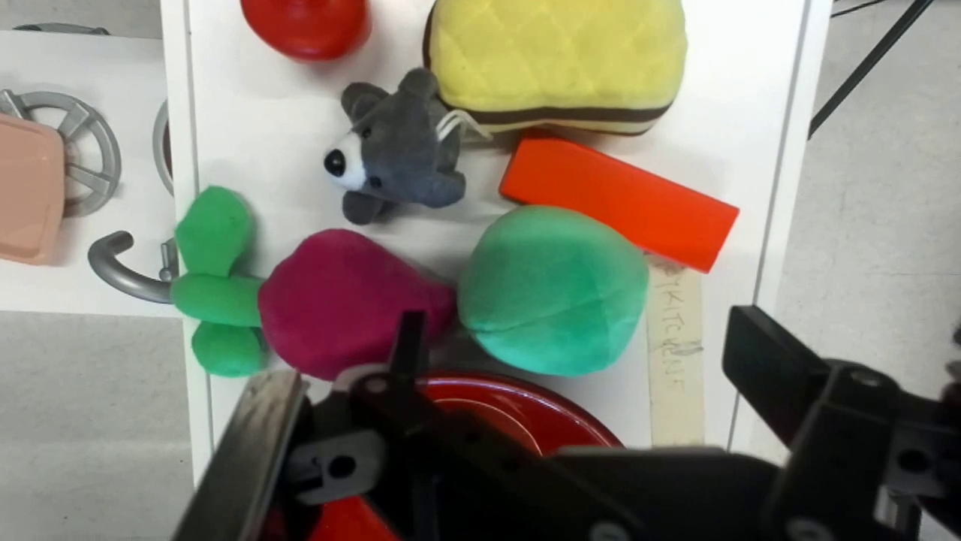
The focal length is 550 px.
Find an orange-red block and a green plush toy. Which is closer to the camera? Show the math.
Orange-red block: at (623, 200), depth ≈ 21.8 cm
Green plush toy: at (552, 294), depth ≈ 17.5 cm
Depths: 17.5 < 21.8
Answer: green plush toy
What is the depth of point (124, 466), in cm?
118.5
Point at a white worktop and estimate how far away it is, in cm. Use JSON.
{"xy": [262, 128], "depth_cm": 22.3}
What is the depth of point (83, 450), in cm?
117.4
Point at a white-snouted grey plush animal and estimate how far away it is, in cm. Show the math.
Position in the image: (406, 153)
Endpoints: (323, 161), (459, 130)
Size in the image = √((459 − 323)² + (161 − 130)²) = 139 px
True size ≈ 4.5 cm
Distance = focal length × true size / size in the image = 550 × 4.5 / 139 = 17.8 cm
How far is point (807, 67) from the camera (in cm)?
22.1
